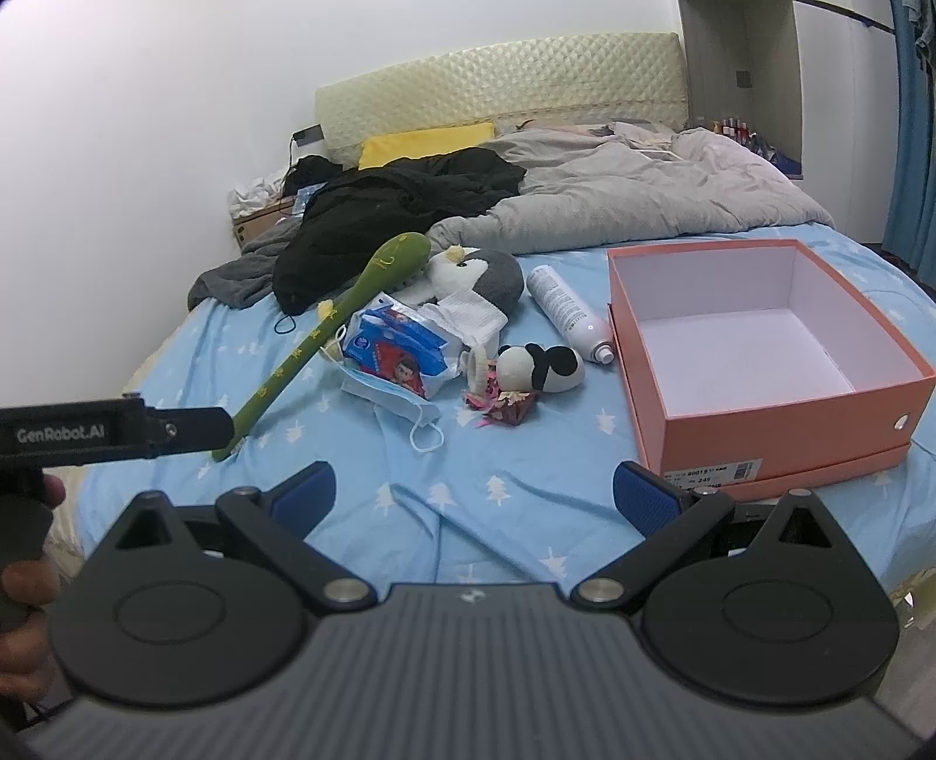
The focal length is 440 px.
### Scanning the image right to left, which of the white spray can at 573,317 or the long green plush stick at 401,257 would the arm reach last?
The long green plush stick.

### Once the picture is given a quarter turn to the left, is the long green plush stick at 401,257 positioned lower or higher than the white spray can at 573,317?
Lower.

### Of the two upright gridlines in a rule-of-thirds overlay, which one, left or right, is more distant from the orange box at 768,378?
Left.

